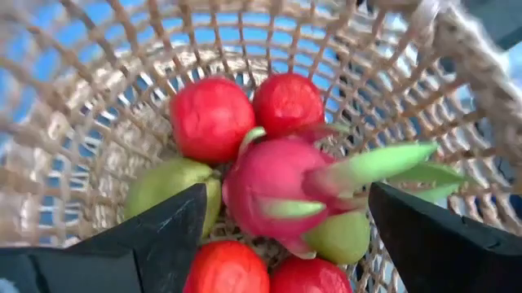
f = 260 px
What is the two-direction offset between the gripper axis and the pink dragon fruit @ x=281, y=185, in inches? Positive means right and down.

(0.2, 1.6)

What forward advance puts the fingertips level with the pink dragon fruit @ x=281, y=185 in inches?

3.2

